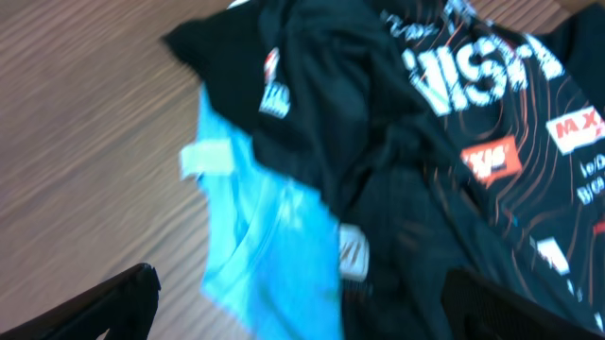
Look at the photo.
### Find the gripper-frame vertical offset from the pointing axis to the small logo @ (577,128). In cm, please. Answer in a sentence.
In the gripper's own frame, the small logo @ (577,128)'s up/down displacement from the approach line is 0.4 cm up.

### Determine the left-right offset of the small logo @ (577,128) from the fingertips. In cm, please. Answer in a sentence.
The lateral shift required before the jaws line up with the small logo @ (577,128) is 20.6 cm to the right.

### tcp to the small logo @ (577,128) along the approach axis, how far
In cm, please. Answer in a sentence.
The approach-axis offset between the TCP and the small logo @ (577,128) is 14.9 cm.

